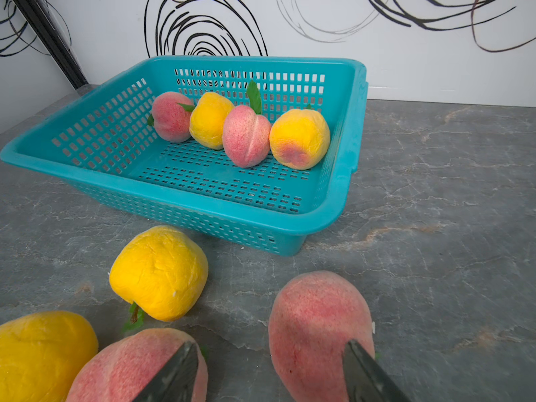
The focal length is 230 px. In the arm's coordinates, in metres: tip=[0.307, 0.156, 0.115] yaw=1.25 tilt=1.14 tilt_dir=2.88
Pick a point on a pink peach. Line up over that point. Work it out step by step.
Pink peach: at (247, 126)
Spot straight below the gripper: (289, 349)
Error right in the picture ≈ -0.044 m
Error up in the picture ≈ 0.225 m
Picture right, in the arm's axes = (cos(yaw), sin(yaw)) = (cos(1.25), sin(1.25)) = (0.315, 0.949)
Picture up, in the arm's axes = (-sin(yaw), cos(yaw)) = (-0.949, 0.315)
Move = error right × picture right + error up × picture up = -0.044 × (0.315, 0.949) + 0.225 × (-0.949, 0.315) = (-0.227, 0.029) m
Target = tip + move = (0.307, 0.156) + (-0.227, 0.029) = (0.080, 0.185) m
Distance to move = √((-0.227)² + 0.029²) = 0.229 m
Lined up before moving (within 0.02 m)? 0.229 ≥ 0.02, so no
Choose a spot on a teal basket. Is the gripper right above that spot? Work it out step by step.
Teal basket: at (126, 162)
Spot straight below the gripper: (289, 349)
Error right in the picture ≈ -0.244 m
Error up in the picture ≈ 0.236 m
Picture right, in the arm's axes = (cos(yaw), sin(yaw)) = (cos(1.25), sin(1.25)) = (0.315, 0.949)
Picture up, in the arm's axes = (-sin(yaw), cos(yaw)) = (-0.949, 0.315)
Move = error right × picture right + error up × picture up = -0.244 × (0.315, 0.949) + 0.236 × (-0.949, 0.315) = (-0.301, -0.157) m
Target = tip + move = (0.307, 0.156) + (-0.301, -0.157) = (0.006, -0.001) m
Distance to move = √((-0.301)² + (-0.157)²) = 0.339 m
Lined up (within 0.02 m)? 0.339 ≥ 0.02, so no
